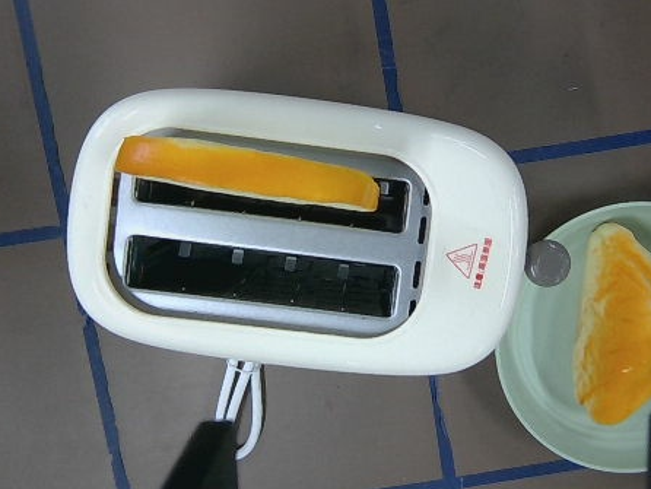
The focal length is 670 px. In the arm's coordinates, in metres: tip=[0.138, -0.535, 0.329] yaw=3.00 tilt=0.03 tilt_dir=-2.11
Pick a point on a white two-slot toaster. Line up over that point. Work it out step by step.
White two-slot toaster: at (405, 288)
Going straight down, the gripper lands at: (409, 282)
Error right in the image ≈ -0.002 m
Error up in the image ≈ -0.003 m
Image right, in the arm's axes = (cos(yaw), sin(yaw)) = (cos(3.00), sin(3.00)) = (-0.990, 0.141)
Image up, in the arm's axes = (-sin(yaw), cos(yaw)) = (-0.141, -0.990)
Move = error right × image right + error up × image up = -0.002 × (-0.990, 0.141) + (-0.003) × (-0.141, -0.990) = (0.002, 0.003) m
Target = tip + move = (0.138, -0.535) + (0.002, 0.003) = (0.140, -0.532) m
Distance to move = √(0.002² + 0.003²) = 0.004 m
Lined up to begin with (within 0.02 m)? 0.004 < 0.02, so yes
